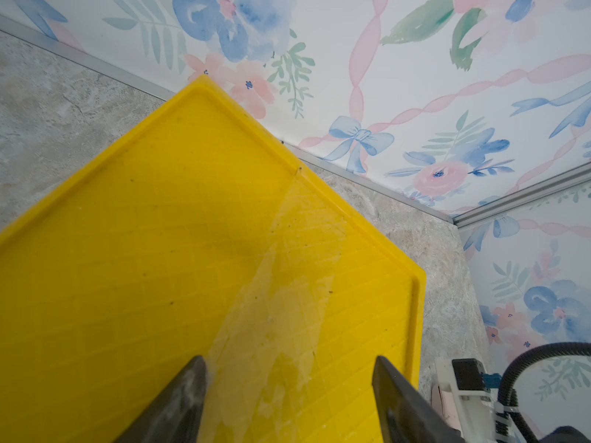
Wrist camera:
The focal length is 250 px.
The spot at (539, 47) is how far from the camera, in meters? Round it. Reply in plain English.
The distance from the camera to the spot at (539, 47) is 0.38 m.
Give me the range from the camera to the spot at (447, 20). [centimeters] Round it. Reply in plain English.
The spot at (447, 20) has a depth from the camera of 34 cm.
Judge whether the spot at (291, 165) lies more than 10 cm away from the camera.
Yes
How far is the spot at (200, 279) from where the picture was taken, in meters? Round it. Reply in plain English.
The depth of the spot at (200, 279) is 0.11 m.
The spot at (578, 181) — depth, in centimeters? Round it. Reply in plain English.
The camera is separated from the spot at (578, 181) by 60 cm.
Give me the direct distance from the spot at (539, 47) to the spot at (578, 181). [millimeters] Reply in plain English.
The estimated distance from the spot at (578, 181) to the spot at (539, 47) is 412 mm.
